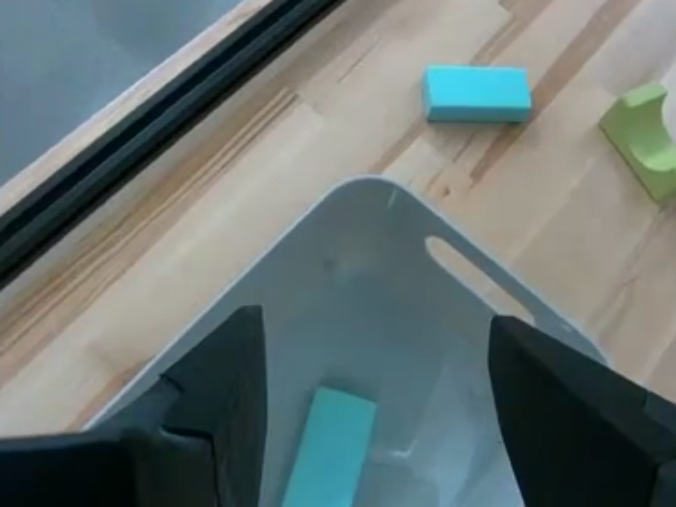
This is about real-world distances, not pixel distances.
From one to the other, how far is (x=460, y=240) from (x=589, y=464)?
171 mm

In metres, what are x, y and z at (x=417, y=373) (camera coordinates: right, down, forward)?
(0.039, 0.060, 0.293)

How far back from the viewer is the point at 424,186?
0.33 m

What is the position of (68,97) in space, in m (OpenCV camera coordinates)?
(-0.598, -0.347, 1.314)

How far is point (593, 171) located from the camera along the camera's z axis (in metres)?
0.34

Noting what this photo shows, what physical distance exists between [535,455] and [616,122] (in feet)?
1.02

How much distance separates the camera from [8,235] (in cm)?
29.4

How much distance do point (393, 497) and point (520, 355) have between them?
20.7 centimetres

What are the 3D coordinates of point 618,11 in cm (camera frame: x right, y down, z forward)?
(19.1, -16.4, 38.8)

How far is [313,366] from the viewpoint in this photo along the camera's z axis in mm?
290

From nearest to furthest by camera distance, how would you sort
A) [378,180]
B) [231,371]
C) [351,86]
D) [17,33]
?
[231,371] → [378,180] → [351,86] → [17,33]

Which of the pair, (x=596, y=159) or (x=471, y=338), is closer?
(x=471, y=338)

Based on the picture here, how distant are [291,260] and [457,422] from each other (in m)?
0.11

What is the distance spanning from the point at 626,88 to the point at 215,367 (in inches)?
14.61

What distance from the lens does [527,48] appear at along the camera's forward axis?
1.217ft

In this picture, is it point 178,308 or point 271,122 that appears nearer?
point 178,308

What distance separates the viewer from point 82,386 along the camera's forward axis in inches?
11.09

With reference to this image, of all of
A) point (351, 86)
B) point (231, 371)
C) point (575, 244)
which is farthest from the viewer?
point (351, 86)

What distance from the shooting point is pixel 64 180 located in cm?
30.3

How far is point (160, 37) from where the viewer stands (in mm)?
1383

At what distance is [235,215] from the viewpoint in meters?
0.32

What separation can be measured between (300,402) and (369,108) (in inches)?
6.81

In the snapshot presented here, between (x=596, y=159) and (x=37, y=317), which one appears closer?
(x=37, y=317)
